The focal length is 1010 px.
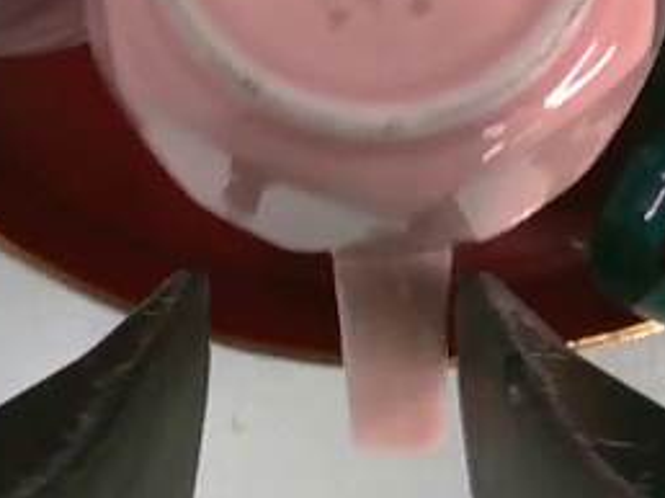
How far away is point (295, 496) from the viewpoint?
24.0 centimetres

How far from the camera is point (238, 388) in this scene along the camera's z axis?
0.235m

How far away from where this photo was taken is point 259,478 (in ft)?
0.786

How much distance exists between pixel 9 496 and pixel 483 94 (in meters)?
0.061

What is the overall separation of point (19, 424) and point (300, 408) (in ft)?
0.479

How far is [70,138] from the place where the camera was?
0.714 ft

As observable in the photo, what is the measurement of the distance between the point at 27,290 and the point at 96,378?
0.136m

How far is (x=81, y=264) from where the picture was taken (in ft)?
0.673

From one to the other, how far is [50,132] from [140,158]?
0.020 meters

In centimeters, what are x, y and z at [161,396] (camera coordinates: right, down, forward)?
(-1.8, 1.5, 10.9)

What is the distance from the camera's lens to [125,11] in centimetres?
11.1

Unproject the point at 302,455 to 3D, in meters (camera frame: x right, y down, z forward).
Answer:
(-0.007, 0.047, 0.238)

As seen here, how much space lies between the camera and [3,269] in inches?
9.10

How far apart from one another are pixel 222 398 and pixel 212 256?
3.7 cm

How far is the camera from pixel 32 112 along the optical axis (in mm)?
217

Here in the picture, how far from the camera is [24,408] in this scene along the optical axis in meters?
0.097

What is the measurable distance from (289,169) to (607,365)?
14.1 centimetres

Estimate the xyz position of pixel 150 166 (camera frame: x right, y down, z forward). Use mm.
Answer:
(-40, -18, 219)
